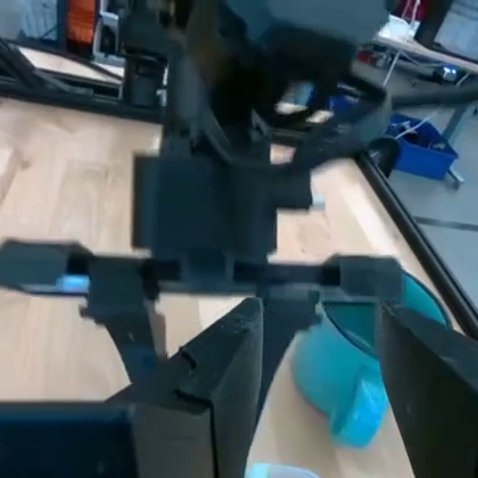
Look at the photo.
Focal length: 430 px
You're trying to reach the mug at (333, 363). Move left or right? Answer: Right.
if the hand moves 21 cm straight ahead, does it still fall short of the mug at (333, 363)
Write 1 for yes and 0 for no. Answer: 0
